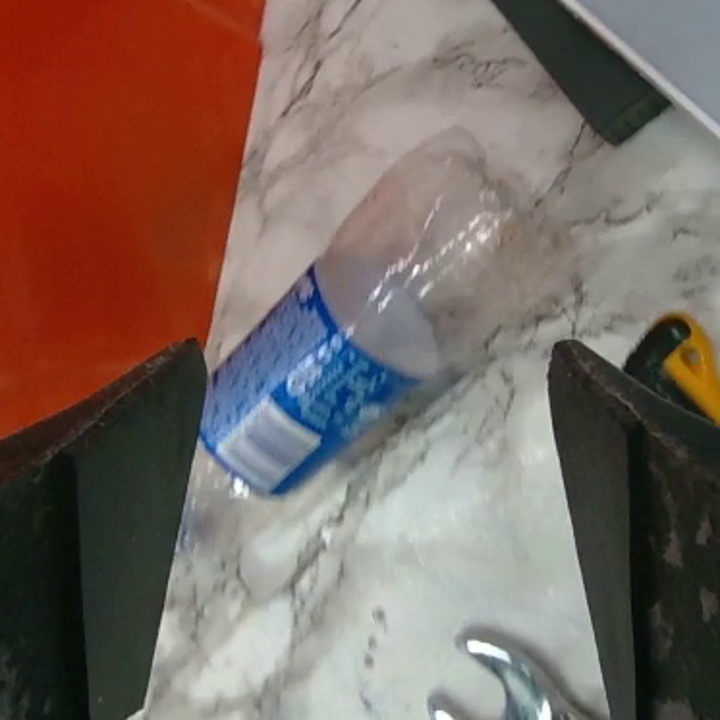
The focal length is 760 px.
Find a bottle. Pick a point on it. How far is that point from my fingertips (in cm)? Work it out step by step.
Where the fingertips would meet: pixel (373, 361), depth ≈ 14.9 cm
Bottle: pixel (443, 255), depth ≈ 25.0 cm
Forward = object depth - fingertip depth = 25.0 - 14.9 = 10.1 cm
Right of the fingertips ≈ 1.9 cm
Down from the fingertips ≈ -2.2 cm
Distance = sqrt(forward^2 + right^2 + down^2) = sqrt(10.1^2 + 1.9^2 + (-2.2)^2) = 10.5 cm
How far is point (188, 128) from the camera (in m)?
0.316
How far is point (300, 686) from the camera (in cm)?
31.3
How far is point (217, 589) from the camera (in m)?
0.339
